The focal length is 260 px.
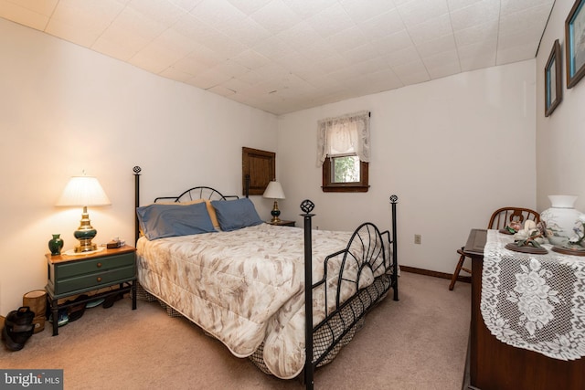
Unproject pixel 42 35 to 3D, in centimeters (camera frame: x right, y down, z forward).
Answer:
(-227, -145, 232)

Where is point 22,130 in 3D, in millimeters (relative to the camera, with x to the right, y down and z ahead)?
(-2353, -565, 2223)

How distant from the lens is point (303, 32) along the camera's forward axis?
7.77ft

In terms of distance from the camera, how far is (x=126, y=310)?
2451 mm

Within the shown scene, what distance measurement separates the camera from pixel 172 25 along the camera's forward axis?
2.25 meters

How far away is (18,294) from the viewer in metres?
2.22

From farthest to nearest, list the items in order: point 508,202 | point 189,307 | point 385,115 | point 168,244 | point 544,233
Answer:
point 385,115 → point 508,202 → point 168,244 → point 189,307 → point 544,233

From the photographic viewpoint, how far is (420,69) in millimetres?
3076

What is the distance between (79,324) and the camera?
2.17 metres

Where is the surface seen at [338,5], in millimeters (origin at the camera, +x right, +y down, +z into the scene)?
(369, -1518, 2037)

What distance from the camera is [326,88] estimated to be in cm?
362

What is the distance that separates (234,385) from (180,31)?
2.82 metres

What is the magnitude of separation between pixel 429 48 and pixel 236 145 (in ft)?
9.27

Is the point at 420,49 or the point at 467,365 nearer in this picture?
the point at 467,365

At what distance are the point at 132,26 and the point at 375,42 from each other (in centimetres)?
225

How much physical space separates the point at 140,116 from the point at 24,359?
2.39m

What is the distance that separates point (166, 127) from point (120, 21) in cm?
121

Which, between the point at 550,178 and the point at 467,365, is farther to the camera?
the point at 550,178

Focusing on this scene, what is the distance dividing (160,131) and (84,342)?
2.26m

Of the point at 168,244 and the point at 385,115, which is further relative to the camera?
the point at 385,115

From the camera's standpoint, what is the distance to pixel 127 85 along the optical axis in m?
2.88

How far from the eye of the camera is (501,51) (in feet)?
8.71

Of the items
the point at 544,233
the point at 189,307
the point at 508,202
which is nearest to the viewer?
the point at 544,233
